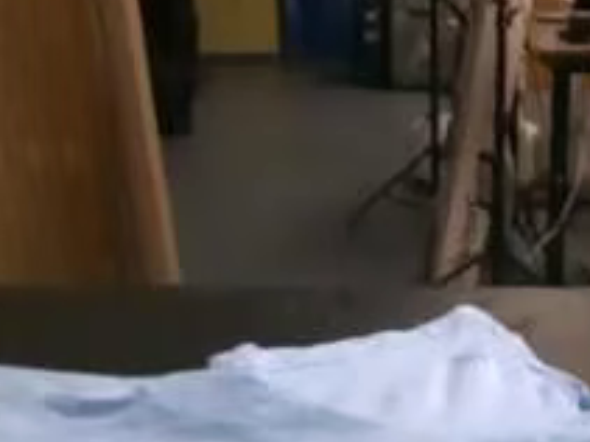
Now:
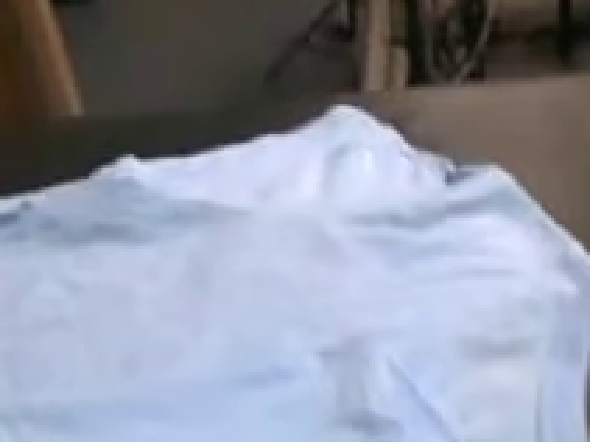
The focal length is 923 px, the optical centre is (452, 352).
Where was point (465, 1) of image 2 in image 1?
[552, 173]
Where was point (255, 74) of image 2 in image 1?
[337, 218]
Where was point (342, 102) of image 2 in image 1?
[465, 301]
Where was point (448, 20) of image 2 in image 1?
[533, 189]
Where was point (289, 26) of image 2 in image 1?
[373, 176]
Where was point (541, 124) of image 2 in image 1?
out of view
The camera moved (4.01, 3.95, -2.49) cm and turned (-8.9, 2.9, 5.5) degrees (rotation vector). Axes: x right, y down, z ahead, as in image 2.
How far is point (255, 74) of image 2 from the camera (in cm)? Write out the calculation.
In image 1: (337, 218)
Lens distortion: small
Corrected for the turn = (337, 218) rotated by (8.9, -2.9, -5.5) degrees = (264, 80)
Shift in x = 264 - 255 = 9 px, too small to triangulate
Depth ≈ 348.4 cm
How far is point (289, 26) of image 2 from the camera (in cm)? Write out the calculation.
In image 1: (373, 176)
Lens distortion: small
Corrected for the turn = (373, 176) rotated by (8.9, -2.9, -5.5) degrees = (297, 31)
Shift in x = 297 - 289 = 8 px, too small to triangulate
Depth ≈ 399.6 cm
